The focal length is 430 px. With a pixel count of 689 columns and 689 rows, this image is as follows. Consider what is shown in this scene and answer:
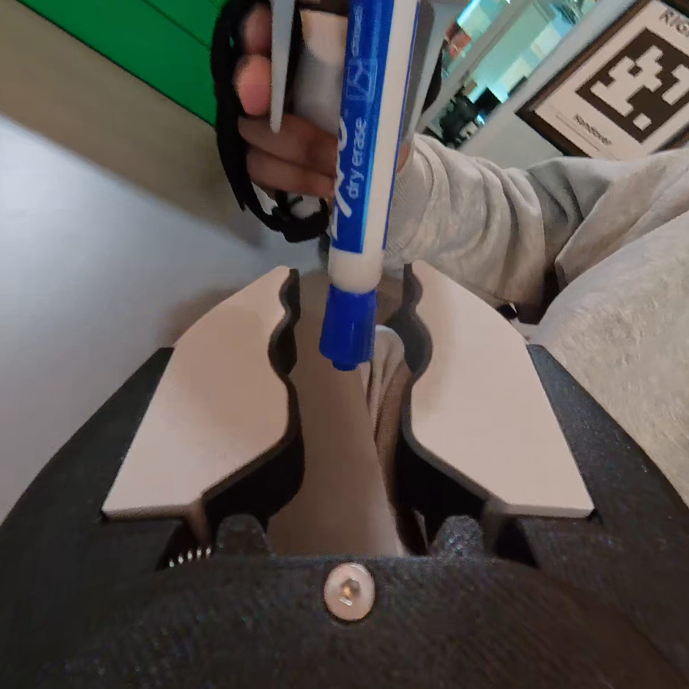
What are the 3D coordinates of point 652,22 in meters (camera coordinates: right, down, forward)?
(0.527, -0.553, 0.659)

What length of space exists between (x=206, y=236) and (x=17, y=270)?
0.099 meters

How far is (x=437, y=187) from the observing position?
304mm

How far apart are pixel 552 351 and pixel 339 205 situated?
0.731 feet

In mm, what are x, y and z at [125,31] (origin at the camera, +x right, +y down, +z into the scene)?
(-150, -216, 277)

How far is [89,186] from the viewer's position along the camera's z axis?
0.208 meters

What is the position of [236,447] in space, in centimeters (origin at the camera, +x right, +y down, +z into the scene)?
(-1.8, 1.6, 7.4)

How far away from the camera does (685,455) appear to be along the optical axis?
0.779 ft

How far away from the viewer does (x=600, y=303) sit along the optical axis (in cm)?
28.1

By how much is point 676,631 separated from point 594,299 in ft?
0.902

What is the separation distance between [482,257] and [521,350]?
11.12 inches

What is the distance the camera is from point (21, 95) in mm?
215

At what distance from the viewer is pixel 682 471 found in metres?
0.236

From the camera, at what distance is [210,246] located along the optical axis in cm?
24.0

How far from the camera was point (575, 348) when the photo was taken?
0.276 metres

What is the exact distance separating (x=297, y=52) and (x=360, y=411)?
0.564ft

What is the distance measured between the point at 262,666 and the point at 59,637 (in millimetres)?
25

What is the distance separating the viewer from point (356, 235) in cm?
11.7
